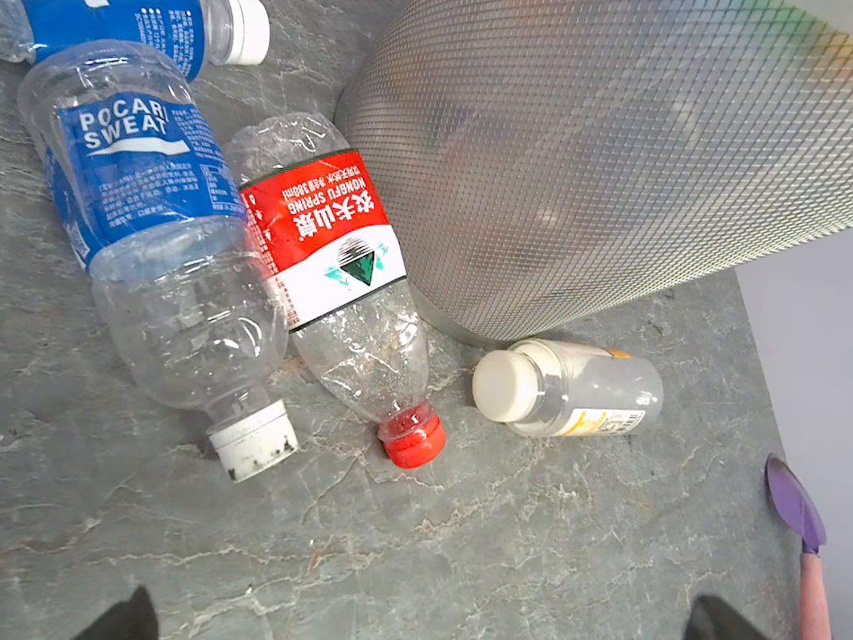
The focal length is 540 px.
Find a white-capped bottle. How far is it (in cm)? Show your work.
Pixel: (567, 388)
Opposite edges: (561, 436), (573, 343)
Apparent size = sqrt((573 - 561)**2 + (436 - 343)**2) = 94 px
Real size ~ 5.5 cm
Distance from the camera = focal length * real size / apparent size = 540 * 5.5 / 94 = 31.6 cm
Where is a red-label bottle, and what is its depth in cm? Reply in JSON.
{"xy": [335, 243], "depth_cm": 25.2}
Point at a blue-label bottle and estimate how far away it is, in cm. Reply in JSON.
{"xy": [158, 227], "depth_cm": 19.7}
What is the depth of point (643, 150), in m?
0.212
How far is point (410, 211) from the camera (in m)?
0.302
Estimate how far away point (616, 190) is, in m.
0.229
